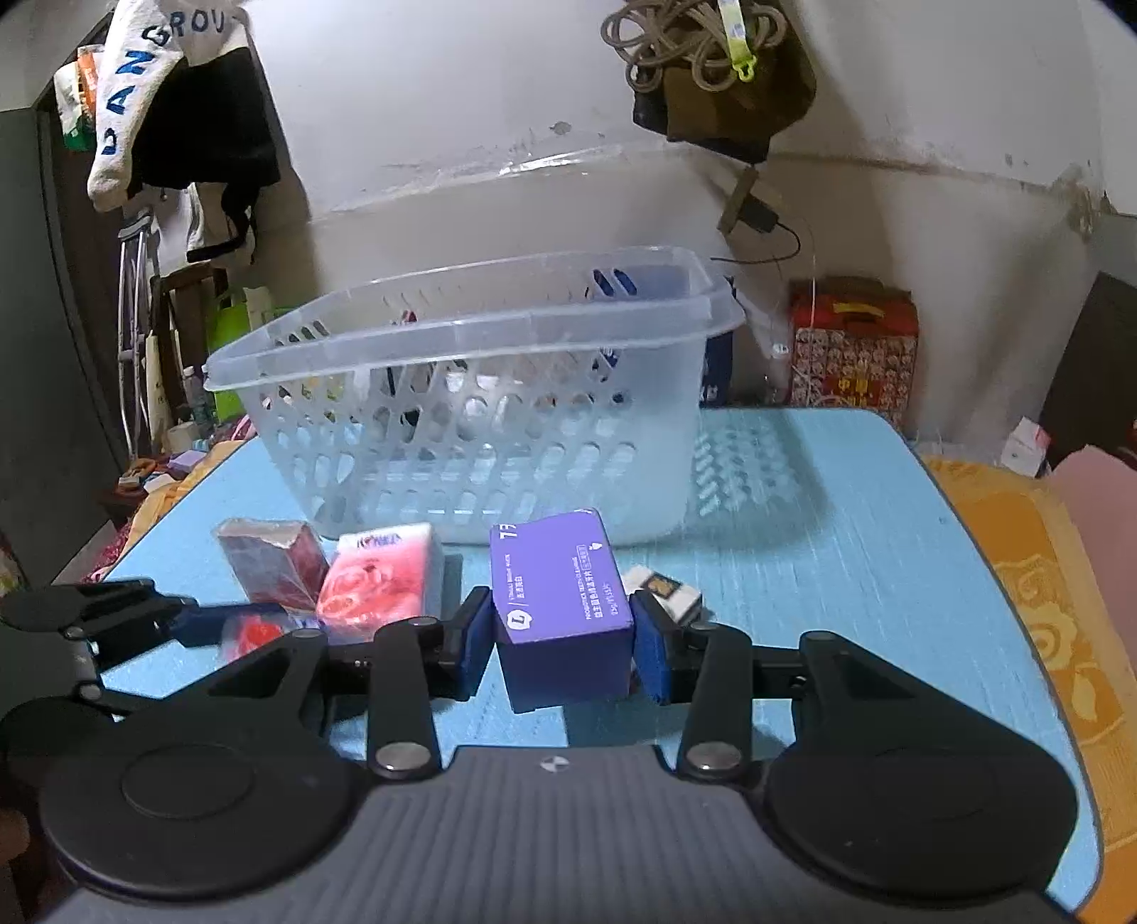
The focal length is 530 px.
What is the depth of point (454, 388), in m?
0.223
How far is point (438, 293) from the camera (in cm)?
36.9
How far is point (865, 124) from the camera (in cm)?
67.6
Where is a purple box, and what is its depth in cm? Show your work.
Position in the image: (558, 591)
Edge pixels: (499, 619), (627, 599)
Apparent size = √((627 - 499)² + (619 - 599)²) = 130 px
Physical size ≈ 3.2 cm
Distance from the camera = focal length · physical size / apparent size = 530 · 3.2 / 130 = 13.0 cm
